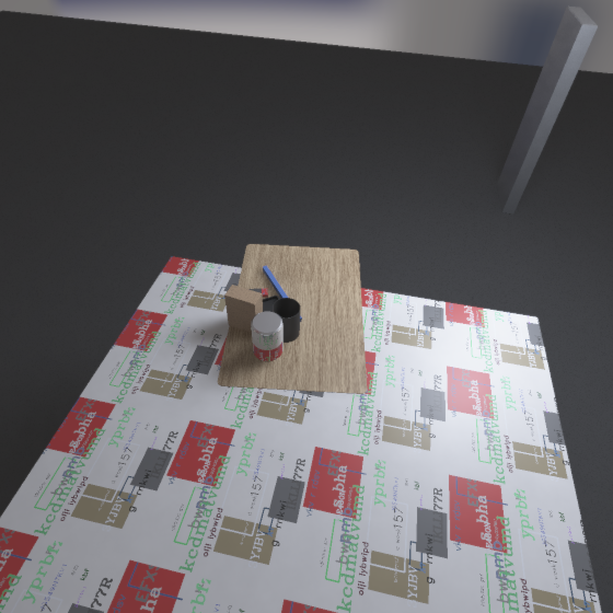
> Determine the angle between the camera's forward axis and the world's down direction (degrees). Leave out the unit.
43
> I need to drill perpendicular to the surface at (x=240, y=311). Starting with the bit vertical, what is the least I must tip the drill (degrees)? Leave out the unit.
90
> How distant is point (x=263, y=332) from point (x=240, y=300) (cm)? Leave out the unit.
11.5
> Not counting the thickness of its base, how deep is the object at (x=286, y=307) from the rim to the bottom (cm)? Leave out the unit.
9.0
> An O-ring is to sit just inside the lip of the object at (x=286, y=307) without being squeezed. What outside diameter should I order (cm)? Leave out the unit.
6.7
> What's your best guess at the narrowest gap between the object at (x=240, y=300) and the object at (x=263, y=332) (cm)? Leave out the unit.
2.4
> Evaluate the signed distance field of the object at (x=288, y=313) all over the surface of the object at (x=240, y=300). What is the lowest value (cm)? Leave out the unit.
3.3
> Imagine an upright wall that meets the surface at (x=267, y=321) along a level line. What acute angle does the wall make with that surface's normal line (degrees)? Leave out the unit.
0
